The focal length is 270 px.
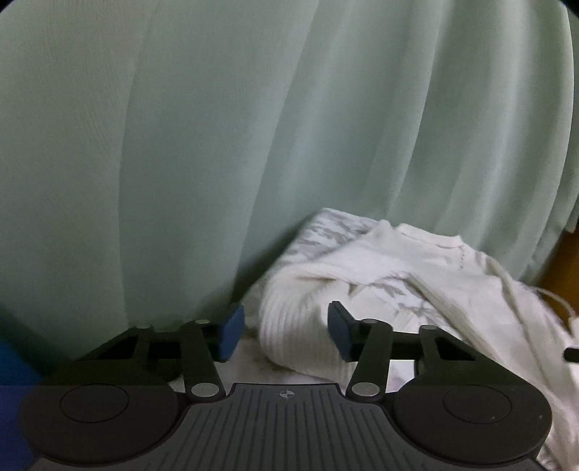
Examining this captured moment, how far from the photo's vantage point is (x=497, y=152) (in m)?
0.44

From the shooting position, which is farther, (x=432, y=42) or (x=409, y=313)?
(x=432, y=42)

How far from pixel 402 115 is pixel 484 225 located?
318 millimetres

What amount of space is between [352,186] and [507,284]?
0.38 metres

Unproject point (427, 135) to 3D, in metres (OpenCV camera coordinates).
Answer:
(0.289, -0.233, 0.489)

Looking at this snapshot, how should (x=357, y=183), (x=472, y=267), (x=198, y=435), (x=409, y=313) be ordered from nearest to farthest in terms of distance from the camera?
(x=198, y=435) → (x=409, y=313) → (x=472, y=267) → (x=357, y=183)

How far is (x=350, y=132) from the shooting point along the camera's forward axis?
526 millimetres

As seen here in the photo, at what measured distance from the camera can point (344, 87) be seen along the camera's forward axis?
48.9 cm

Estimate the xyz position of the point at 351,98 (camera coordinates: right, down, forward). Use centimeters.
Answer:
(12.5, -30.8, 49.6)

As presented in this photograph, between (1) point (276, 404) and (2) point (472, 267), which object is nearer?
(1) point (276, 404)

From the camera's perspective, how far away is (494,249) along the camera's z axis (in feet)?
1.69

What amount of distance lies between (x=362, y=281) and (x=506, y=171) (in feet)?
1.64

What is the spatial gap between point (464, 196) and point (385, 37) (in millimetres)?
386

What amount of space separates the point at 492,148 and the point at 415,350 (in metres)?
0.59

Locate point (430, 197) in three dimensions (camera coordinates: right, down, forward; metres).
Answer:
(0.303, -0.104, 0.528)

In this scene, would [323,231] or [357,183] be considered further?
[357,183]

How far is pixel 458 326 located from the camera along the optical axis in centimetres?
25.4

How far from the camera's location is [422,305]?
292mm

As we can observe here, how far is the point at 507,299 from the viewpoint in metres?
0.34

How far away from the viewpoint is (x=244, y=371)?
0.17 metres

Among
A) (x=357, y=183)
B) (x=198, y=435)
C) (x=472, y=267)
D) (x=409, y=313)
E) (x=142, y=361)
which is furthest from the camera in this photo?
(x=357, y=183)

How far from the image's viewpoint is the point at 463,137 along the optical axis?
45.8cm
